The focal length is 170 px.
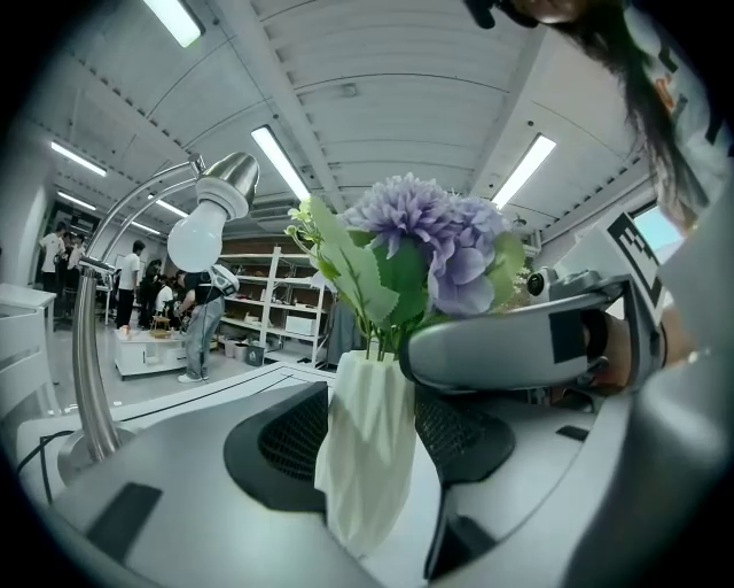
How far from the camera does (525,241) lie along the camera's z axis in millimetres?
2718

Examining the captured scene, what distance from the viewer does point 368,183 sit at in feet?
7.263

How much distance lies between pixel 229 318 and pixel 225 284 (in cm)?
182.2

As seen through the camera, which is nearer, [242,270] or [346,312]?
[346,312]

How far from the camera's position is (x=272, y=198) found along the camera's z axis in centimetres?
255.6

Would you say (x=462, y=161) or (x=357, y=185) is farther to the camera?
(x=357, y=185)

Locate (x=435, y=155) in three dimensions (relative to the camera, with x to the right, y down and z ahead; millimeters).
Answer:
(741, -1591, 1567)

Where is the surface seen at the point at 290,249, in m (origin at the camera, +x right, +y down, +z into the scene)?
(-1.613, -0.966, 3.320)

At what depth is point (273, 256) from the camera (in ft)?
8.590

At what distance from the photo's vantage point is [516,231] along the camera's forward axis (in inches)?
101.17

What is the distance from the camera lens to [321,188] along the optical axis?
7.844 ft

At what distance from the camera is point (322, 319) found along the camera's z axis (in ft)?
9.004

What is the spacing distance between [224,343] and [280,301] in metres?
1.371

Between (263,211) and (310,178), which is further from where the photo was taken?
(263,211)

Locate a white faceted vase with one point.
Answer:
(368, 459)

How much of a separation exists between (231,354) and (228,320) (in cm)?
70.1

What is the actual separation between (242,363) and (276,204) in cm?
265.1

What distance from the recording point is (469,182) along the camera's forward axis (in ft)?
5.969
